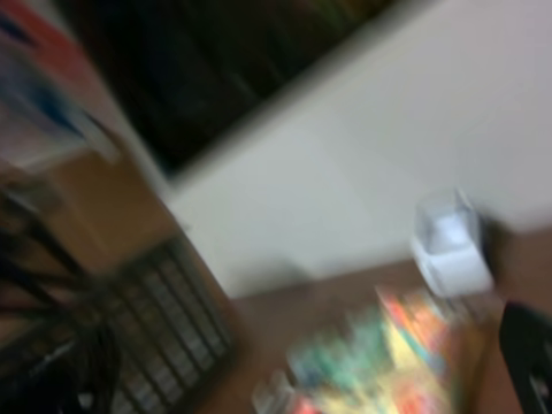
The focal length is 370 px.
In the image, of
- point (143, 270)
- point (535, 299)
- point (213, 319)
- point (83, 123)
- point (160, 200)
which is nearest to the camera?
point (535, 299)

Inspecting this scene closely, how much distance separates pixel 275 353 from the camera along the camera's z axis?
673 millimetres

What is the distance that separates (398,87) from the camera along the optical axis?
591mm

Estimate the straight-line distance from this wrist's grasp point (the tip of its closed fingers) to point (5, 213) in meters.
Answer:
0.367

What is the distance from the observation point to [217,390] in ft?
2.201

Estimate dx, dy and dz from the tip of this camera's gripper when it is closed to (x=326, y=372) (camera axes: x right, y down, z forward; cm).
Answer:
(5.9, 18.0, 38.5)

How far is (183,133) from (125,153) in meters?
0.195

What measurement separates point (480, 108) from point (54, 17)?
3.673 ft

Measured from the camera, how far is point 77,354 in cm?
7.7

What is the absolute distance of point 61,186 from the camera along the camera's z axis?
0.978 metres

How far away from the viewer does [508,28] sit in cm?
46.9

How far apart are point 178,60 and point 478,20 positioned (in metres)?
0.718

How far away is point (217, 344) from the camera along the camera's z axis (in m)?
0.694

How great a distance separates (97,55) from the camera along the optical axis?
1151mm

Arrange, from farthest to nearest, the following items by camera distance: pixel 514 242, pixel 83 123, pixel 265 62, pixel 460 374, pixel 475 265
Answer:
pixel 83 123, pixel 265 62, pixel 514 242, pixel 475 265, pixel 460 374

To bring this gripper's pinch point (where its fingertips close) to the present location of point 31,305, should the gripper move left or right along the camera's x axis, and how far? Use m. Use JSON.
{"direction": "left", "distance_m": 0.255}

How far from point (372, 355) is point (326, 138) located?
41.1 cm

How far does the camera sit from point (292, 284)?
0.962m

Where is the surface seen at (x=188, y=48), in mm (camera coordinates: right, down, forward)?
(-215, -390, 931)

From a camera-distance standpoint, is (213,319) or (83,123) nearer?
(213,319)

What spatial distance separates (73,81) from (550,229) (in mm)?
1168

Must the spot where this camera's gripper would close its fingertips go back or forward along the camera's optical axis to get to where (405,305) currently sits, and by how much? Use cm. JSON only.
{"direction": "forward", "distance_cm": 35.8}

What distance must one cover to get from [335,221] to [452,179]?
0.264 meters

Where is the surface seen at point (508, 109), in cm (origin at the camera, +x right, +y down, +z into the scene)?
(33.3, -13.9, 50.8)

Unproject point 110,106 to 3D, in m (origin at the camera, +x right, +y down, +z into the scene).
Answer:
(-0.479, -0.294, 1.116)

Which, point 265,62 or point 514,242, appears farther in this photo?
point 265,62

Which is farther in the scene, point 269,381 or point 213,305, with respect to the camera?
point 213,305
